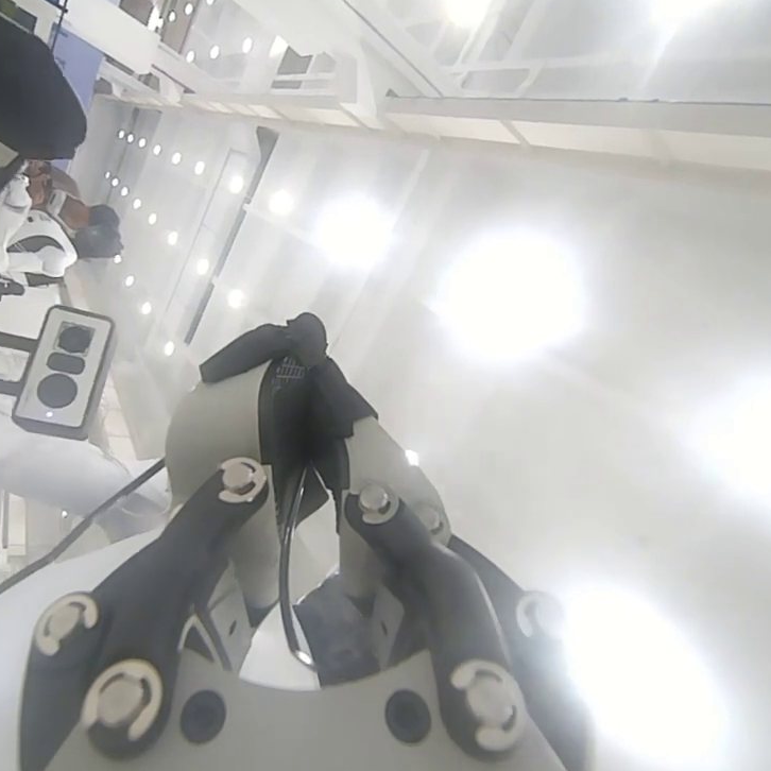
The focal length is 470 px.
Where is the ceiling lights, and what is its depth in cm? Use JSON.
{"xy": [514, 289], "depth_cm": 411.7}
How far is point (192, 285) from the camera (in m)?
6.882
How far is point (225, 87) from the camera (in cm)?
639.1
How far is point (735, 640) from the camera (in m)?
2.949
